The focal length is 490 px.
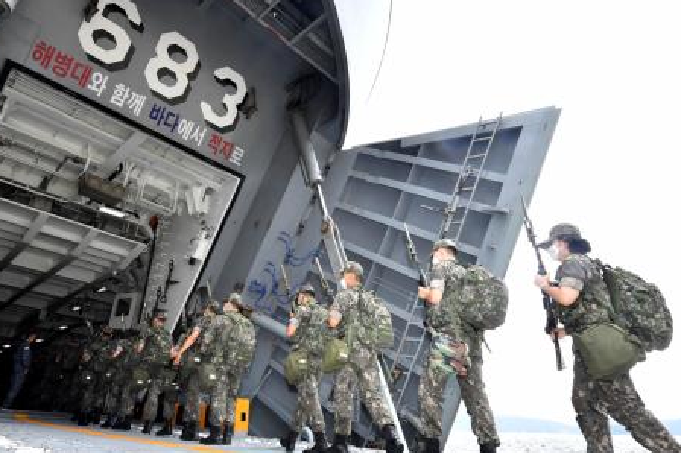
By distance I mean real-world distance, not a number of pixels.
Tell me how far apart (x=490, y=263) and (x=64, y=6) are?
554 centimetres

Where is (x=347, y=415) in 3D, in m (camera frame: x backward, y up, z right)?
(-4.40, -1.70, 0.06)

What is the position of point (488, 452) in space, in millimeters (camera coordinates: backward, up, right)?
(-3230, -1500, 987)

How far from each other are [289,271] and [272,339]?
41.2 inches

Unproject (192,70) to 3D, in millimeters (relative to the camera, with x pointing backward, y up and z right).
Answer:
(-6302, 1980, -1879)

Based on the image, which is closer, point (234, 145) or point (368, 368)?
point (368, 368)

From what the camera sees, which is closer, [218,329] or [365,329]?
[365,329]

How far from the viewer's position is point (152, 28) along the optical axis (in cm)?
597

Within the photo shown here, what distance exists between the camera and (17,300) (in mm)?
10657

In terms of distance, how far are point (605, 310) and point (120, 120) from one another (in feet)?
18.4

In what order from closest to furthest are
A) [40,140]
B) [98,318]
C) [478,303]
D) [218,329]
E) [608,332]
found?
[608,332], [478,303], [218,329], [40,140], [98,318]

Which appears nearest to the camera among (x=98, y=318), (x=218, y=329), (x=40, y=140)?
(x=218, y=329)

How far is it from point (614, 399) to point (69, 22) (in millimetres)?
6189

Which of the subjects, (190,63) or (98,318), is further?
(98,318)

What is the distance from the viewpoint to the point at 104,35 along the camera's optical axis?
5675 mm

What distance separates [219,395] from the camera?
17.1ft

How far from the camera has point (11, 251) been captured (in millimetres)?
8392

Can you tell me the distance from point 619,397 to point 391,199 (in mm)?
4797

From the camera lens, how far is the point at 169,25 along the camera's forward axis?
6.08 metres

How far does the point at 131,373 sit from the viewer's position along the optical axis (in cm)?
712

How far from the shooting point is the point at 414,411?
571 cm

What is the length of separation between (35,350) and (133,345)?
812 centimetres

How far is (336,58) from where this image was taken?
579cm
